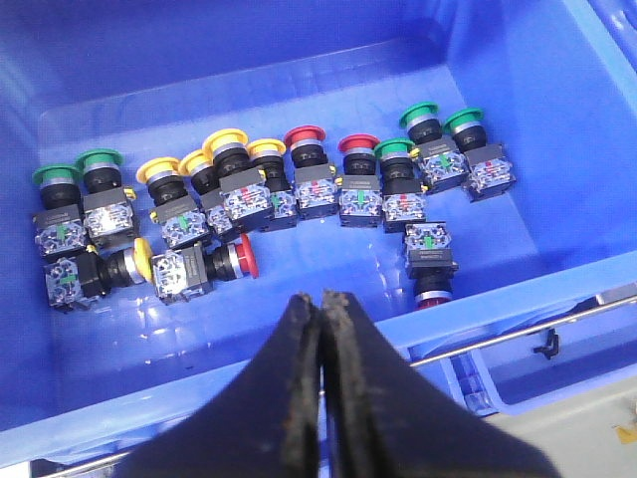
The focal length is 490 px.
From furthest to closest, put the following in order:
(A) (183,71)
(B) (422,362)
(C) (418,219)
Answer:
(A) (183,71)
(C) (418,219)
(B) (422,362)

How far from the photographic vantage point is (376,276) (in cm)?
40.6

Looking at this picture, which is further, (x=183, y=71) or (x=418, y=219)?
(x=183, y=71)

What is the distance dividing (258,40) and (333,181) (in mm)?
153

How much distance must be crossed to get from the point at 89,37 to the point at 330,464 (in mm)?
396

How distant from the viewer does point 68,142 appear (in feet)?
1.45

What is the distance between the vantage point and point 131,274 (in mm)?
370

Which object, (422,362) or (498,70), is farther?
(498,70)

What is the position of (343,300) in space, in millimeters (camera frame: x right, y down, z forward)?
(5, 18, 108)

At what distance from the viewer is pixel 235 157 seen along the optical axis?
0.39 metres

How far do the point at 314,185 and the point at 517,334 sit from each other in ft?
0.64

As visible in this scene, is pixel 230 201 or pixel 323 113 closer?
pixel 230 201

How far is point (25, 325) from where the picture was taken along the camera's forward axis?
1.101 feet

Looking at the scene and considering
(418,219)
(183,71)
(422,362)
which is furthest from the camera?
(183,71)

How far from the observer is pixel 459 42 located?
1.517 feet

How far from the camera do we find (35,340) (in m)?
0.34

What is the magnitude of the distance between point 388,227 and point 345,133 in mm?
105

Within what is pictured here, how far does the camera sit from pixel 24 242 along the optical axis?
0.36 m

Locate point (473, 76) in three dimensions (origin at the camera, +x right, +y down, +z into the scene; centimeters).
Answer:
(14.1, -13.0, 45.3)

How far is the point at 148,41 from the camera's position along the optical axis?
1.367 feet

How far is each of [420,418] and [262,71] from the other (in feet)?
1.50

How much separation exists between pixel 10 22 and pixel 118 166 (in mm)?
132

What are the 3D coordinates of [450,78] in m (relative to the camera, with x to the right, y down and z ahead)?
(0.130, -0.138, 0.487)
